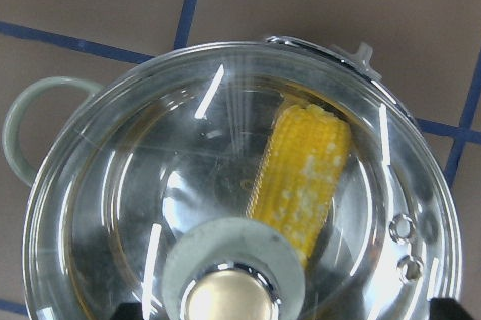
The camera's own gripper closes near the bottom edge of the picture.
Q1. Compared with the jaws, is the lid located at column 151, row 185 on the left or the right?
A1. Left.

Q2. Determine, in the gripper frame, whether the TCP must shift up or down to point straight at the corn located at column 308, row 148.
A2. Up.

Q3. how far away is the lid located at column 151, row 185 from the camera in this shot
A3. Approx. 33.9 cm.

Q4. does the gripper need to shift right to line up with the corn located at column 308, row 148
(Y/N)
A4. Y.

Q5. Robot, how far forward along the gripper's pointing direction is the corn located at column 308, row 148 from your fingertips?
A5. Approx. 13.5 cm.

